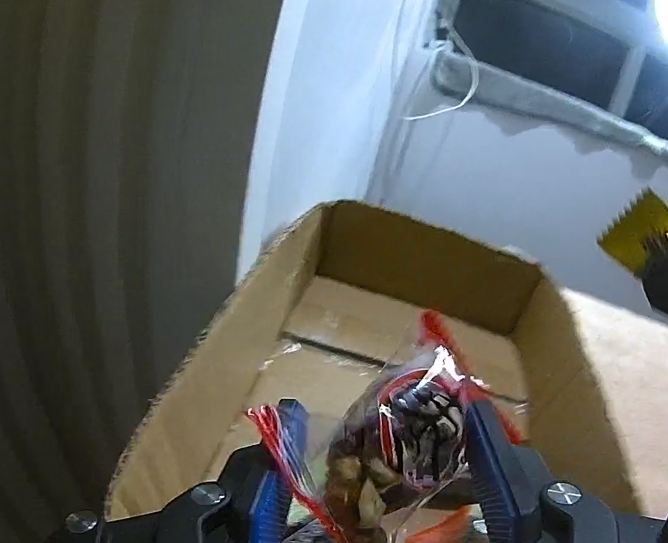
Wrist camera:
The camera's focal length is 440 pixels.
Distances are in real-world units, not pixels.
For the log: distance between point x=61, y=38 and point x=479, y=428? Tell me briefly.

22.7cm

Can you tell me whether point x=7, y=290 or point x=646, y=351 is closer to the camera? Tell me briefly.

Point x=7, y=290, by the look of it.

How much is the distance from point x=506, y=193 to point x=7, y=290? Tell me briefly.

Just about 78.2cm.

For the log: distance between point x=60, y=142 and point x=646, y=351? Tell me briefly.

48.0cm or so.

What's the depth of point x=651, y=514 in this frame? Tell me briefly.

Around 17.6cm.

